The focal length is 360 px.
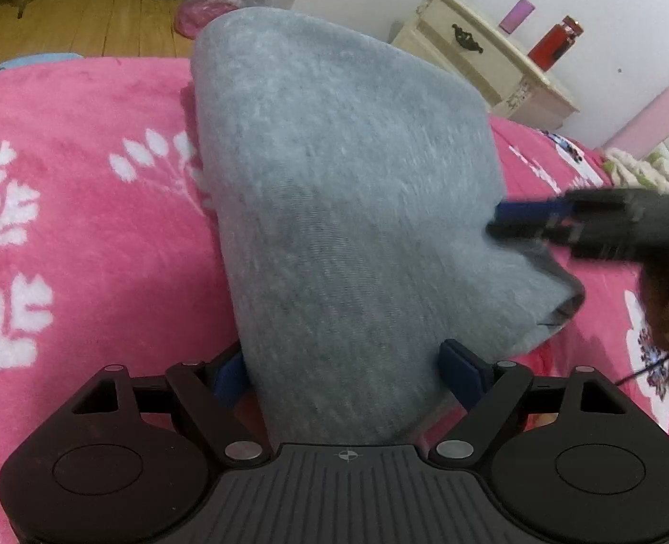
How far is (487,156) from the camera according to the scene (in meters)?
0.242

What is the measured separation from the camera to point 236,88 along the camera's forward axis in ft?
0.438

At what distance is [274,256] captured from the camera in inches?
4.98

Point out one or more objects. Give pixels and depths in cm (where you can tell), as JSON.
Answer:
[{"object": "red bottle", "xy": [555, 42], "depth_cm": 71.2}, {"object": "grey folded garment", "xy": [338, 197]}, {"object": "pink headboard", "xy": [667, 111]}, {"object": "pink flowered blanket", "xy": [62, 216], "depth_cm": 12.9}, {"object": "cream nightstand", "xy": [481, 54], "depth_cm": 84.7}]

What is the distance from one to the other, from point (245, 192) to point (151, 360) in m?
0.075

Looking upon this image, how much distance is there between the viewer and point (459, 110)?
0.774ft

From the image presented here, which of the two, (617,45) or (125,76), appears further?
(617,45)

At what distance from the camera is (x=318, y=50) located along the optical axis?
171 mm

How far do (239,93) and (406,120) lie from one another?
10.2 cm

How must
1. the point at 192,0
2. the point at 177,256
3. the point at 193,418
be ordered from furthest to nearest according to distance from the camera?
the point at 192,0, the point at 177,256, the point at 193,418

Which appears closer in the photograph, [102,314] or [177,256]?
[102,314]

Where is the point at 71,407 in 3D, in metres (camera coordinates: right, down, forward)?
(-0.061, 0.031, 0.062)

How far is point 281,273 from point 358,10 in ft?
4.413

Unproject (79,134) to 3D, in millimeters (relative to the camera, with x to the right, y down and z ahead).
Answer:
(-140, -74, 149)

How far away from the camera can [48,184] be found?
0.130 m

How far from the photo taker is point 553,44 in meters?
0.719

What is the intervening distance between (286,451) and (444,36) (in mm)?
1215

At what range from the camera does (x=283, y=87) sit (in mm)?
148
